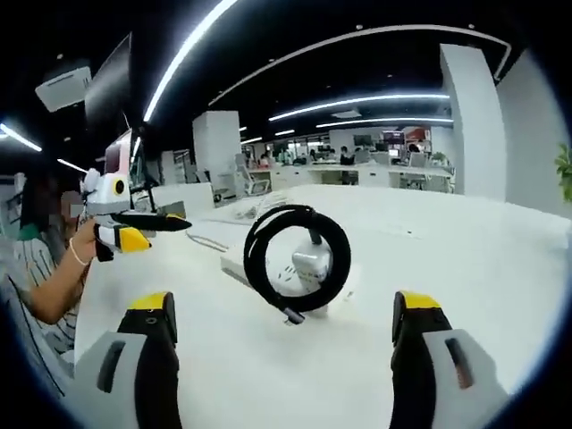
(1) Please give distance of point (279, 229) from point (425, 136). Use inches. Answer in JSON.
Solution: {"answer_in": 225.4}
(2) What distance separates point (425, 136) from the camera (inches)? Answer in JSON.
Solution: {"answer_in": 149.1}
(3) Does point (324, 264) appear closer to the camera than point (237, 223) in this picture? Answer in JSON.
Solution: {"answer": true}
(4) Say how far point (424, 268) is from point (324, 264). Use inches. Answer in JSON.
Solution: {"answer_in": 7.9}
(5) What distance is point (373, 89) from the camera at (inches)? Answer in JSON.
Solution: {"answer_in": 133.3}
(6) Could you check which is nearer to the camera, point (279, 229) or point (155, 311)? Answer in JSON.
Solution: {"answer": "point (155, 311)"}
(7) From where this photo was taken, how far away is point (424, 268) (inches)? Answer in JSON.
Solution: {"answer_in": 9.1}
